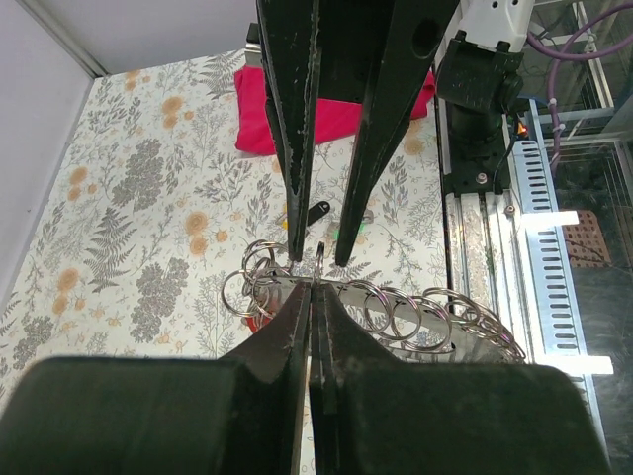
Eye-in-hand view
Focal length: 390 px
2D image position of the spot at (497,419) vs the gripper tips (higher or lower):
lower
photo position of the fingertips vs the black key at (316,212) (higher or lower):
lower
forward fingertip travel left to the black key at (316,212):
301 millimeters
